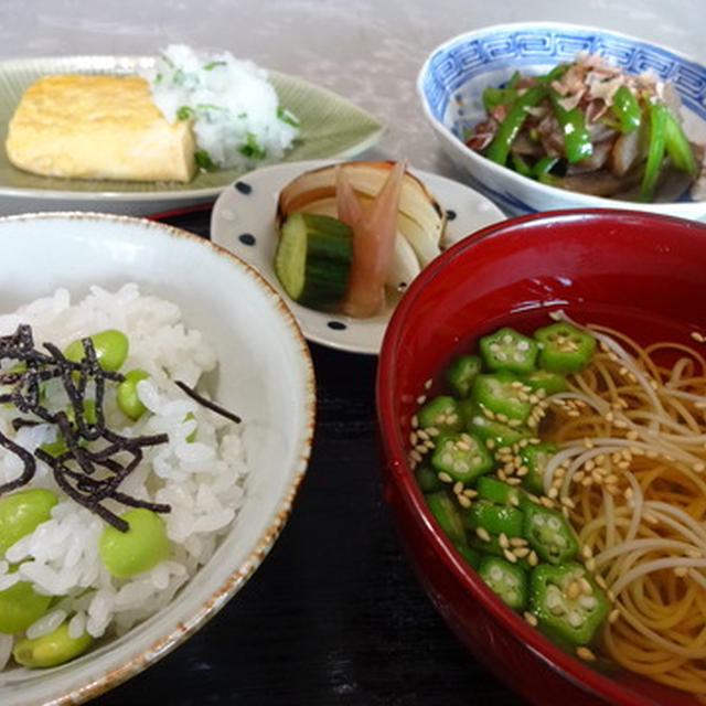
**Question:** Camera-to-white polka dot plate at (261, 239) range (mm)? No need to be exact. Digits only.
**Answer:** 407

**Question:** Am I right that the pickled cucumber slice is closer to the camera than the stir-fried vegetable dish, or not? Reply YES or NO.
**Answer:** YES

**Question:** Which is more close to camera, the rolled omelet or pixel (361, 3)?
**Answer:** rolled omelet

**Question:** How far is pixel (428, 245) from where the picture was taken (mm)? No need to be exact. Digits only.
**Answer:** 407

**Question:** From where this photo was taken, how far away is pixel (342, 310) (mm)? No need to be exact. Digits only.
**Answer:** 396

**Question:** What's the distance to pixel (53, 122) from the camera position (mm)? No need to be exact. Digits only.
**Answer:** 449

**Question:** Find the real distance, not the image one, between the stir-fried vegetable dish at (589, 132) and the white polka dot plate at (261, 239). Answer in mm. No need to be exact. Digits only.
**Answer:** 142

